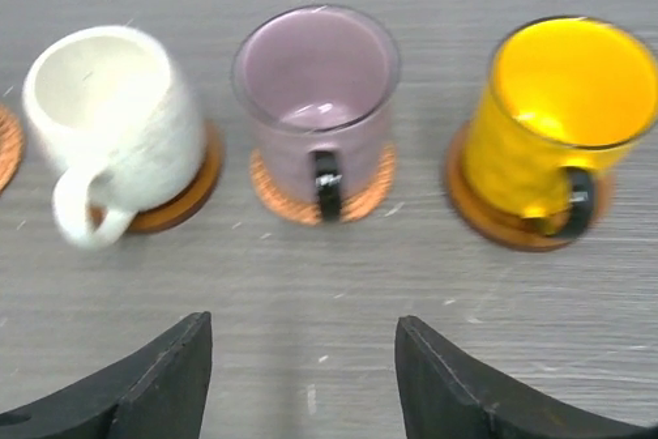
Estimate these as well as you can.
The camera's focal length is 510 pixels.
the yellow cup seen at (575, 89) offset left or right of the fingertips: Right by 0.16 metres
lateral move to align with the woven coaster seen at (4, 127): Left by 0.23 metres
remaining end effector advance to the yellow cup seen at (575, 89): 0.19 metres
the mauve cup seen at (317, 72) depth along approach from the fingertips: 0.23 metres
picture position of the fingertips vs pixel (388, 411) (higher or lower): Higher
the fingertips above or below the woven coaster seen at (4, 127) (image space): Below
